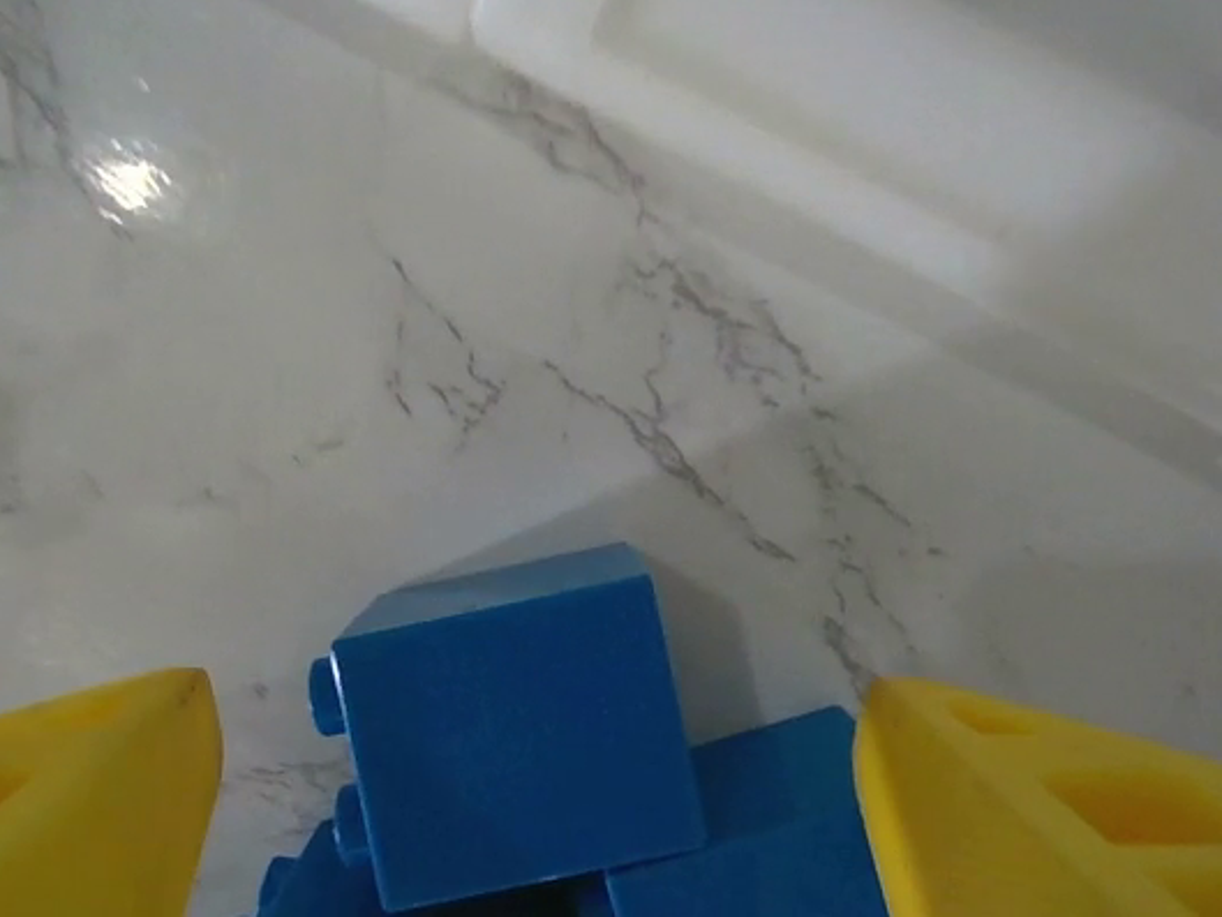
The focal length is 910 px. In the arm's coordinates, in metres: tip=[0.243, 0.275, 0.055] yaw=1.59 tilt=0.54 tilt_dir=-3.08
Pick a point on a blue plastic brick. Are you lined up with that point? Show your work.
Blue plastic brick: at (504, 698)
Spot straight below the gripper: (541, 693)
Error right in the picture ≈ -0.005 m
Error up in the picture ≈ -0.001 m
Picture right, in the arm's axes = (cos(yaw), sin(yaw)) = (cos(1.59), sin(1.59)) = (-0.019, 1.000)
Picture up, in the arm's axes = (-sin(yaw), cos(yaw)) = (-1.000, -0.019)
Move = error right × picture right + error up × picture up = -0.005 × (-0.019, 1.000) + (-0.001) × (-1.000, -0.019) = (0.001, -0.005) m
Target = tip + move = (0.243, 0.275) + (0.001, -0.005) = (0.244, 0.270) m
Length of the move = √(0.001² + (-0.005)²) = 0.005 m
Lined up (within 0.02 m)? 0.005 < 0.02, so yes
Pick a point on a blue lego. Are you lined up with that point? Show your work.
Blue lego: at (310, 883)
Spot straight below the gripper: (541, 693)
Error right in the picture ≈ -0.030 m
Error up in the picture ≈ -0.026 m
Picture right, in the arm's axes = (cos(yaw), sin(yaw)) = (cos(1.59), sin(1.59)) = (-0.019, 1.000)
Picture up, in the arm's axes = (-sin(yaw), cos(yaw)) = (-1.000, -0.019)
Move = error right × picture right + error up × picture up = -0.030 × (-0.019, 1.000) + (-0.026) × (-1.000, -0.019) = (0.027, -0.030) m
Target = tip + move = (0.243, 0.275) + (0.027, -0.030) = (0.270, 0.245) m
Length of the move = √(0.027² + (-0.030)²) = 0.040 m
Lined up (within 0.02 m)? 0.040 ≥ 0.02, so no
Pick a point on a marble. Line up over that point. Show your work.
Marble: at (213, 329)
Spot straight below the gripper: (541, 693)
Error right in the picture ≈ -0.052 m
Error up in the picture ≈ 0.047 m
Picture right, in the arm's axes = (cos(yaw), sin(yaw)) = (cos(1.59), sin(1.59)) = (-0.019, 1.000)
Picture up, in the arm's axes = (-sin(yaw), cos(yaw)) = (-1.000, -0.019)
Move = error right × picture right + error up × picture up = -0.052 × (-0.019, 1.000) + 0.047 × (-1.000, -0.019) = (-0.046, -0.053) m
Target = tip + move = (0.243, 0.275) + (-0.046, -0.053) = (0.197, 0.222) m
Length of the move = √((-0.046)² + (-0.053)²) = 0.070 m
Lined up already (within 0.02 m)? 0.070 ≥ 0.02, so no
